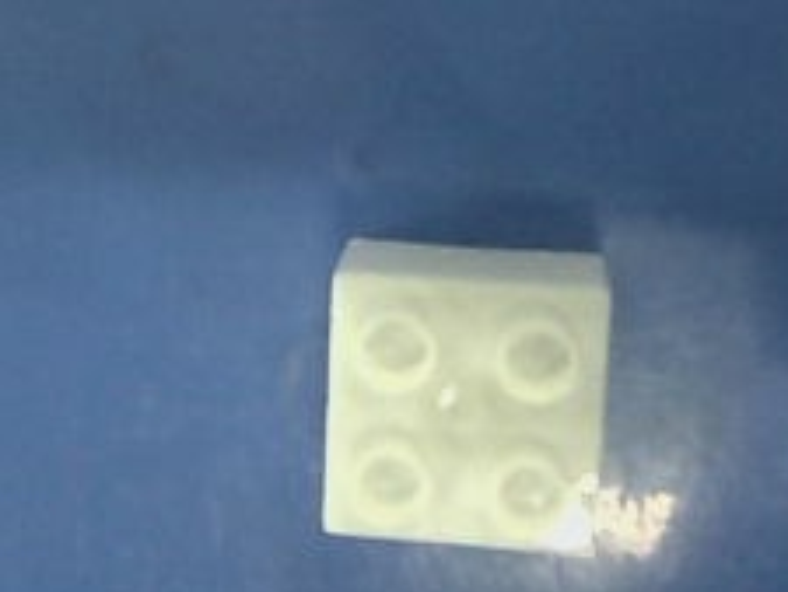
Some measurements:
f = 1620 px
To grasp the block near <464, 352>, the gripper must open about 0.032 meters.
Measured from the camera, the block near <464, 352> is 0.193 meters away.
